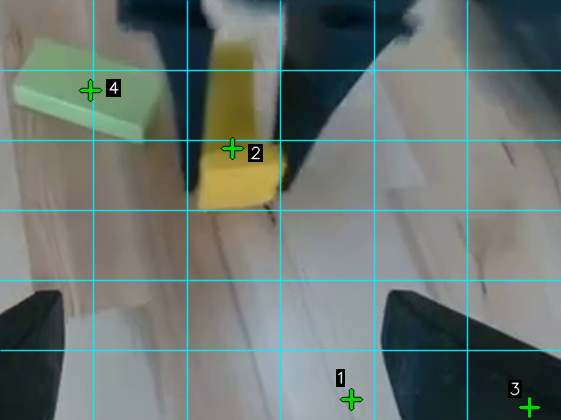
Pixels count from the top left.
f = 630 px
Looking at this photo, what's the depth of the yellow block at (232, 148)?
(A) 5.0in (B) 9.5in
(B)
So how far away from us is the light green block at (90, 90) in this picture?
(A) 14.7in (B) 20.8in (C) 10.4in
(C)
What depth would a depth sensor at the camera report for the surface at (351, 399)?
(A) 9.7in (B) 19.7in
(A)
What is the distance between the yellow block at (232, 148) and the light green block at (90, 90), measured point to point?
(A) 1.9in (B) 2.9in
(B)
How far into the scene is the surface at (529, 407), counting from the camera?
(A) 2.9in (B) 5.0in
(A)
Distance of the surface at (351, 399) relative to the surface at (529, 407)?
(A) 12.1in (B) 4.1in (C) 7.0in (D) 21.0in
(C)
